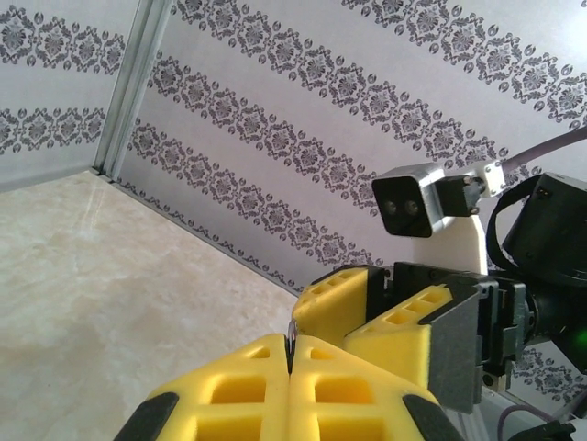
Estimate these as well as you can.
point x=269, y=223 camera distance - 70.0 cm
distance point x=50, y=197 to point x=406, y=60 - 58.6 cm
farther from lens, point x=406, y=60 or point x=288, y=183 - Point x=288, y=183
